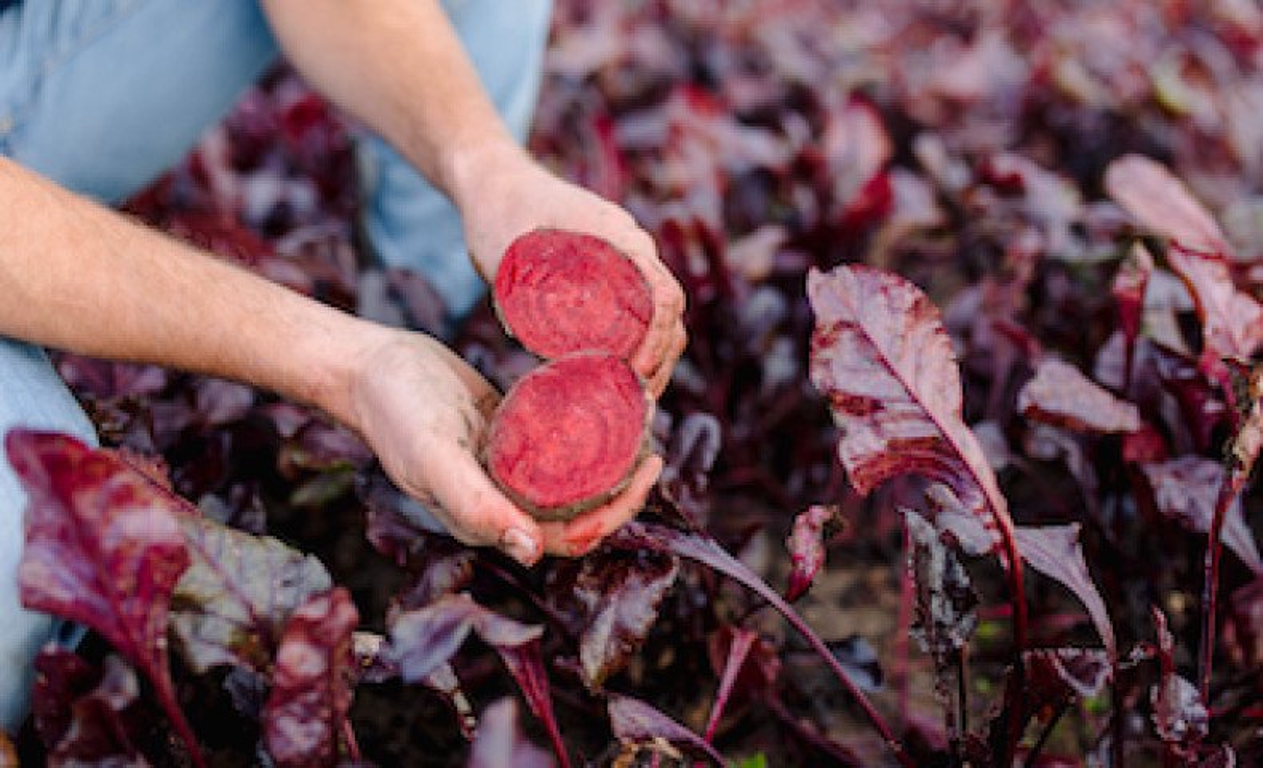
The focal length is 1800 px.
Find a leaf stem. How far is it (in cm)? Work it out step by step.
Pixel: (1214, 573)
Edge pixels: (1204, 701), (1233, 468)
Size in the image = sqrt((1233 - 1204)**2 + (701 - 468)**2) = 235 px
Actual size ~ 11.8 cm
Distance from the camera = focal length * actual size / size in the image = 1800 * 11.8 / 235 = 90.4 cm
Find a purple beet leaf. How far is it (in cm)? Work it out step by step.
Pixel: (900, 397)
Edge pixels: (830, 272), (1015, 736)
Size in the image = sqrt((1015 - 830)**2 + (736 - 272)**2) = 500 px
Actual size ~ 24.2 cm
Distance from the camera = focal length * actual size / size in the image = 1800 * 24.2 / 500 = 87.1 cm
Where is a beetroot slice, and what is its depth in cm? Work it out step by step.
Pixel: (569, 434)
Edge pixels: (510, 498), (629, 367)
Size in the image = sqrt((629 - 510)**2 + (498 - 367)**2) = 177 px
Actual size ~ 8.8 cm
Distance from the camera = focal length * actual size / size in the image = 1800 * 8.8 / 177 = 89.5 cm
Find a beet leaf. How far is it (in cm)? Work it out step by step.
Pixel: (237, 596)
Edge pixels: (184, 660), (283, 544)
Size in the image = sqrt((283 - 184)**2 + (660 - 544)**2) = 153 px
Actual size ~ 6.9 cm
Distance from the camera = focal length * actual size / size in the image = 1800 * 6.9 / 153 = 81.2 cm
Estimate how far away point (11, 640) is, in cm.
85.0
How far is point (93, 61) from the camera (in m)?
1.095
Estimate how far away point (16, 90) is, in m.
1.056
